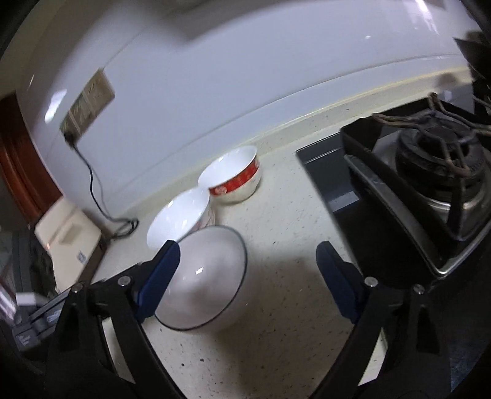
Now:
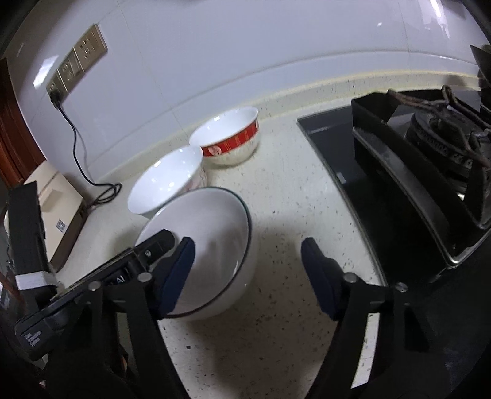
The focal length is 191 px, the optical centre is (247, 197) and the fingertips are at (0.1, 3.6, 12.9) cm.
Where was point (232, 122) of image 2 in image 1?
[234, 163]
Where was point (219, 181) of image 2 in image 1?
[227, 217]
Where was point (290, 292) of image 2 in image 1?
[287, 310]
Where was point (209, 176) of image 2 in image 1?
[218, 213]
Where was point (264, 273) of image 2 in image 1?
[266, 295]
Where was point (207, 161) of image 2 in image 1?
[215, 199]
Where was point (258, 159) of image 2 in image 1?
[261, 194]
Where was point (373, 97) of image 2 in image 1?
[360, 122]
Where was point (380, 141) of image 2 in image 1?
[368, 167]
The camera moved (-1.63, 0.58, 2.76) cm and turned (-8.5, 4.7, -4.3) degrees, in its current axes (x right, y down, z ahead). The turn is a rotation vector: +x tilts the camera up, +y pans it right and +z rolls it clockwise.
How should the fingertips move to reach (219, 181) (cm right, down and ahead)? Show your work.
Match in image 1: (227, 217)
Lens distortion: small
With the camera's turn undone = (227, 217) rotated by (8.5, -4.7, 4.3) degrees = (211, 187)
Parallax in x = 211 - 219 = -8 px, too small to triangulate
Depth by eye: about 25.8 cm
Right of the camera = (x - centre x) * depth / focal length = (219 - 247) * 25.8 / 191 = -3.8 cm
Down from the camera = (y - centre y) * depth / focal length = (181 - 197) * 25.8 / 191 = -2.2 cm
Offset = (right, down, depth) - fingertips = (-3.8, -2.2, 25.8) - (0.1, 3.6, 12.9) = (-3.9, -5.8, 12.9) cm
Between the fingers? no
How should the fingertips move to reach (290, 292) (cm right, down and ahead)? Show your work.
Match in image 1: (287, 310)
Lens distortion: noticeable, but triangulation still works here
With the camera's turn undone = (287, 310) rotated by (8.5, -4.7, 4.3) degrees = (262, 275)
Parallax in x = 262 - 290 = -28 px
Pixels from centre = 262 - 247 = 15 px
Depth = (focal length * move right - pixels from centre * move ahead) / parallax = (191 * (-1.63) - 15 * 2.76) / (-28) = (-311.33 - 41.4) / (-28) = -352.73 / (-28) = 12.6 cm
Right of the camera: about 3.2 cm
Down from the camera: about 7.1 cm
Offset = (right, down, depth) - fingertips = (3.2, 7.1, 12.6) - (0.1, 3.6, 12.9) = (3.1, 3.5, -0.3) cm
Between the fingers? no
